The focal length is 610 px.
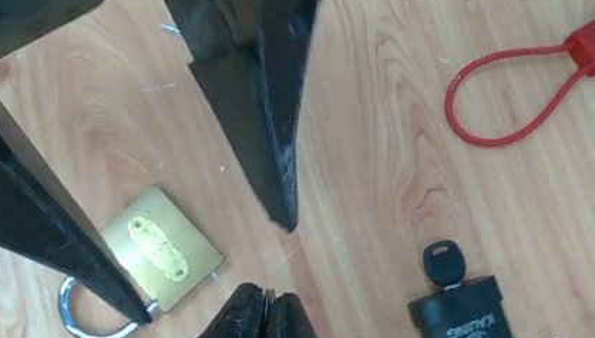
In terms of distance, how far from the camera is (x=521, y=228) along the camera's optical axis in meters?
0.41

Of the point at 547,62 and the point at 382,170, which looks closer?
the point at 382,170

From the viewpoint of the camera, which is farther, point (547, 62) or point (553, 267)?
point (547, 62)

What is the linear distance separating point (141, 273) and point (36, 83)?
5.92 inches

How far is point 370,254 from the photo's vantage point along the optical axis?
1.321ft

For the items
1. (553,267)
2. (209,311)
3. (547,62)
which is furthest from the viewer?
(547,62)

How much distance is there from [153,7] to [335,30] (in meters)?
0.13

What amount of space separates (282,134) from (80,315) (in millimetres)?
284

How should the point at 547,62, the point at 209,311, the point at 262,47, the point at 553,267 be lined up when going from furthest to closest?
1. the point at 547,62
2. the point at 553,267
3. the point at 209,311
4. the point at 262,47

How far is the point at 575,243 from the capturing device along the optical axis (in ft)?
1.36

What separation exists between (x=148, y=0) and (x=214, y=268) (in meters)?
0.19

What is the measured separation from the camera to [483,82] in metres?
0.44

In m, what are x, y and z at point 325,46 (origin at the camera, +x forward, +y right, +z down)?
(0.437, 0.019, -0.085)

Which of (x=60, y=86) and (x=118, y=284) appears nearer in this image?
(x=118, y=284)

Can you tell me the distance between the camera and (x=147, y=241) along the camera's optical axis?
377mm

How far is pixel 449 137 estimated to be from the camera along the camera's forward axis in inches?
16.85

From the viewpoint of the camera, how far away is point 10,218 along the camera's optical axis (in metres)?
0.11

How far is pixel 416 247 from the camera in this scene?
0.41m

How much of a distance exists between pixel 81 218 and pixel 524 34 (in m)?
0.40

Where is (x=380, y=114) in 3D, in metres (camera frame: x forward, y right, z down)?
(0.428, 0.057, -0.037)

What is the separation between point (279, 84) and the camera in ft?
0.44

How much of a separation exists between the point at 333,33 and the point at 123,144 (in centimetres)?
16.5

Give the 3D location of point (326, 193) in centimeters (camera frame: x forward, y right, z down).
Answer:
(41.1, 2.0, 1.7)
